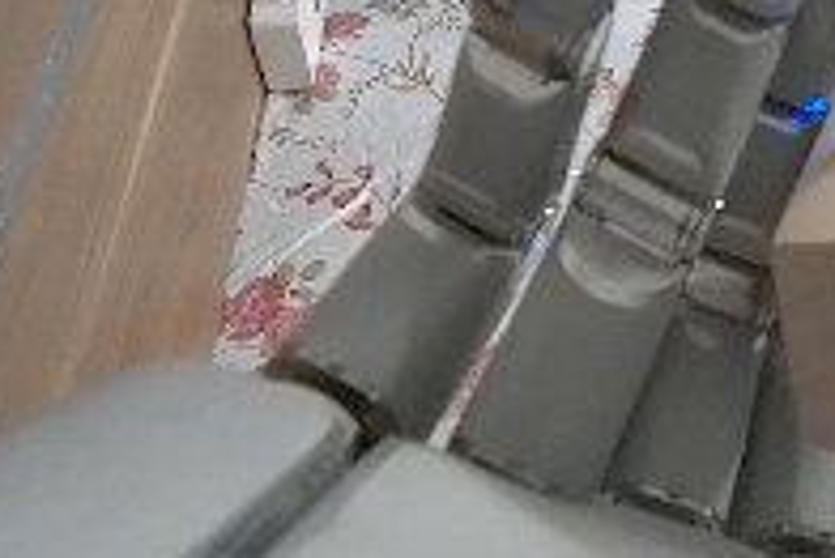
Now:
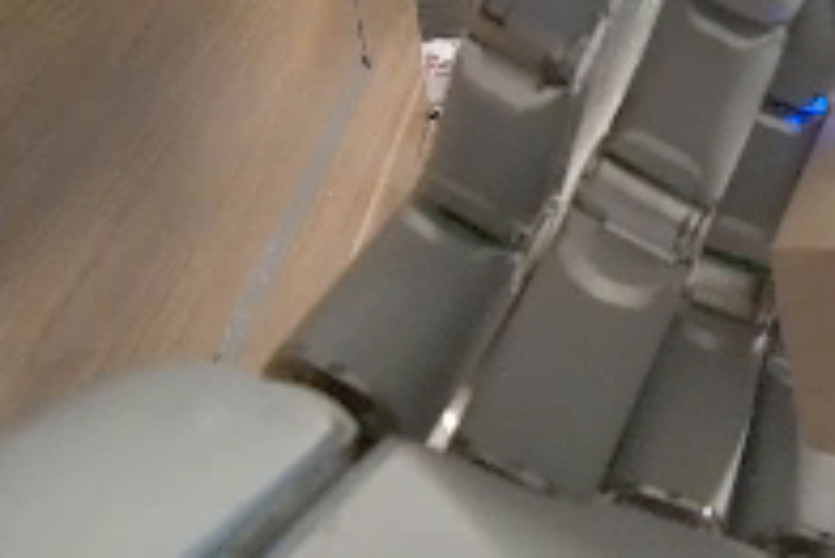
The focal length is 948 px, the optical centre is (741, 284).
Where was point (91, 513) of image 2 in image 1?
on the gripper
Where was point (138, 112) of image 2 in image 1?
out of view
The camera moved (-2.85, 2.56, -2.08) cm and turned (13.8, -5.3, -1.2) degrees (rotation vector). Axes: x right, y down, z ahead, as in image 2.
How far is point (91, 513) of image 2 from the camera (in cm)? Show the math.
Match in image 1: it moves with the camera, so can't triangulate
Depth ~ 6.4 cm
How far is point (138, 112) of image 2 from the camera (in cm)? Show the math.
Match in image 1: out of view, so can't triangulate
Depth ~ 43.7 cm
